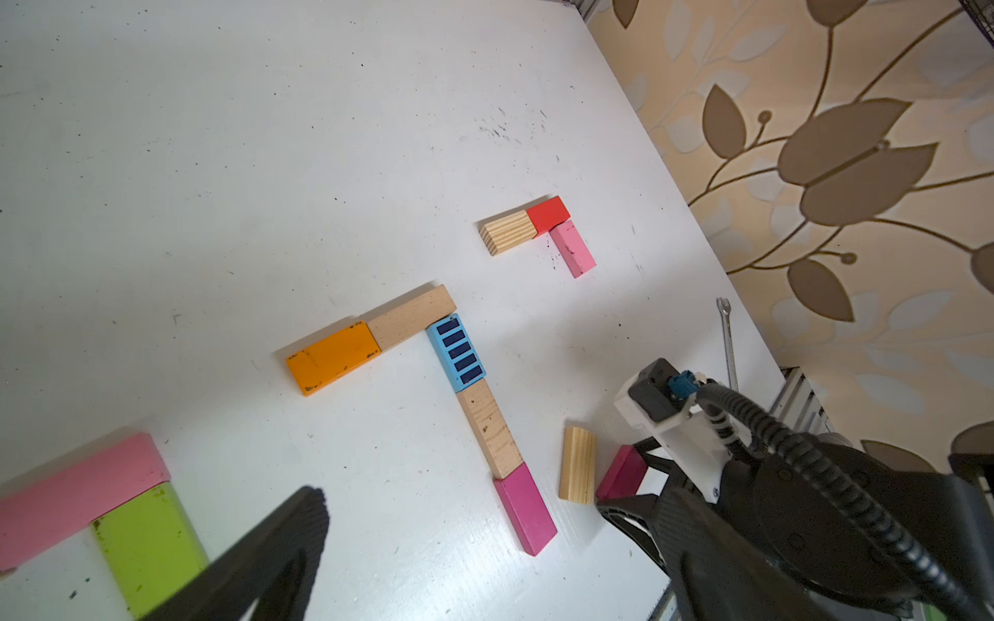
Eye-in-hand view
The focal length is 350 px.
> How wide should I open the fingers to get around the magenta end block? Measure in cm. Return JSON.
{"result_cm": 3.0}
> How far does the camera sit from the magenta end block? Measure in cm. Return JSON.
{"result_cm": 27.9}
